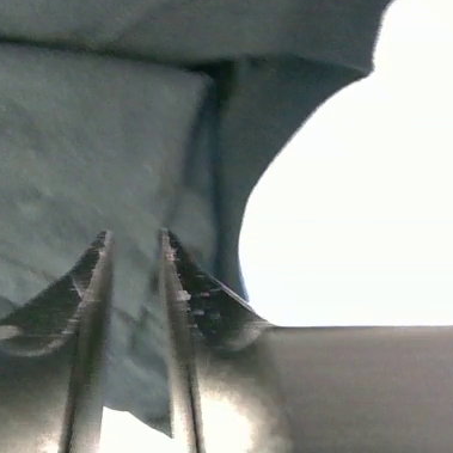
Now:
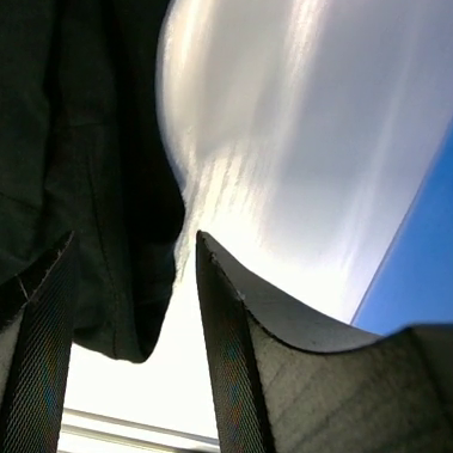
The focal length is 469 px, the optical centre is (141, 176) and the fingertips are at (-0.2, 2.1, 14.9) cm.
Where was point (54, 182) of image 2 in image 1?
[152, 303]
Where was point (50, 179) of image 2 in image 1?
[150, 301]
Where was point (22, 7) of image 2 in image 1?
[151, 178]
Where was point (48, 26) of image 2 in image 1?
[170, 195]
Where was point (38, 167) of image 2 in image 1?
[142, 292]
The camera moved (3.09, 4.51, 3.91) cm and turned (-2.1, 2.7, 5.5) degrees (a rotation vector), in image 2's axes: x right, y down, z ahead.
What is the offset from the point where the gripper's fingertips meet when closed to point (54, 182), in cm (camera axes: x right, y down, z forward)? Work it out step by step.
Match in image 1: (152, 303)
Lens distortion: small
Corrected for the turn = (152, 303) rotated by (2.1, -2.7, -5.5) degrees = (141, 284)
Shift in y = 284 - 182 = 102 px
Pixels from centre = 284 - 176 = 108 px
Depth = (focal length * move down - pixels from centre * move ahead) / shift = (469 * 4.51 - 108 * 3.91) / 102 = (2115.19 - 422.28) / 102 = 1692.91 / 102 = 16.6 cm
Right of the camera = (x - centre x) * depth / focal length = (54 - 141) * 16.6 / 469 = -3.1 cm
Down from the camera = (y - centre y) * depth / focal length = (182 - 176) * 16.6 / 469 = 0.2 cm
From the fingertips = (right, down, depth) - fingertips = (-3.1, 0.2, 16.6) - (-0.2, 2.1, 14.9) = (-2.9, -1.9, 1.7) cm
Would the fingertips close on that exact spot? no
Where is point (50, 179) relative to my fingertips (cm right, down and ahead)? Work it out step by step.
Match in image 1: (150, 301)
Lens distortion: small
Corrected for the turn = (150, 301) rotated by (2.1, -2.7, -5.5) degrees = (139, 282)
Shift in y = 282 - 179 = 103 px
Pixels from centre = 282 - 176 = 106 px
Depth = (focal length * move down - pixels from centre * move ahead) / shift = (469 * 4.51 - 106 * 3.91) / 103 = (2115.19 - 414.46) / 103 = 1700.73 / 103 = 16.5 cm
Right of the camera = (x - centre x) * depth / focal length = (50 - 141) * 16.5 / 469 = -3.2 cm
Down from the camera = (y - centre y) * depth / focal length = (179 - 176) * 16.5 / 469 = 0.1 cm
From the fingertips = (right, down, depth) - fingertips = (-3.2, 0.1, 16.5) - (-0.2, 2.1, 14.9) = (-3.0, -2.0, 1.6) cm
Would the fingertips close on that exact spot? no
